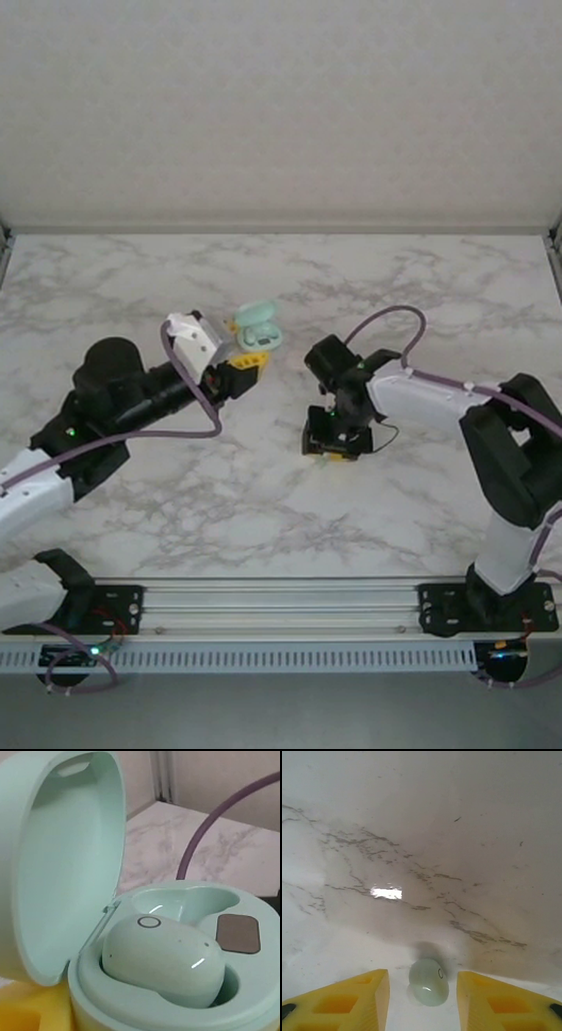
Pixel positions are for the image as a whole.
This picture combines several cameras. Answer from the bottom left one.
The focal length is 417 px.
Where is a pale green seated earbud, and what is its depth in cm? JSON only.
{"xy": [159, 962], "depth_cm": 7.3}
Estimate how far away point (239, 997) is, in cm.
6.9
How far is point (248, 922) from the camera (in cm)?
9.2
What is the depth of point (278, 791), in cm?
78.0
